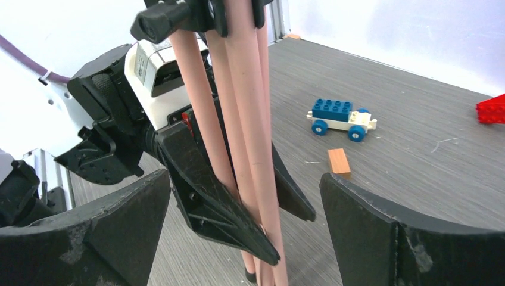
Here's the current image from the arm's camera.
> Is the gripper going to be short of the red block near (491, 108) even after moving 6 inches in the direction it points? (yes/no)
Yes.
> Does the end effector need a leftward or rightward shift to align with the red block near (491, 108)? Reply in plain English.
To bring the tool in line with the red block near (491, 108), nudge it right.
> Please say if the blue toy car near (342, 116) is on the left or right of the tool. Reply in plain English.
In the photo, the blue toy car near (342, 116) is found to the right of the gripper.
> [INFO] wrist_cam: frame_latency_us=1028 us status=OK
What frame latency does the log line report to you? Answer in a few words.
1028 us
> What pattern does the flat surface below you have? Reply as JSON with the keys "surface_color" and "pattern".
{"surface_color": "grey", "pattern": "streaky, like wood grain"}
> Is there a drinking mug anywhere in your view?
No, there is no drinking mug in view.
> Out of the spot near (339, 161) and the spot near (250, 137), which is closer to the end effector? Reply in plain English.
Comparing the spot near (339, 161) with the spot near (250, 137), the fingertips are nearer to the spot near (250, 137).
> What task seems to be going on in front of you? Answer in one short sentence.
A black and white robotic hand seems to be gripping or handling a bundle of long, pinkish rods with black fittings.
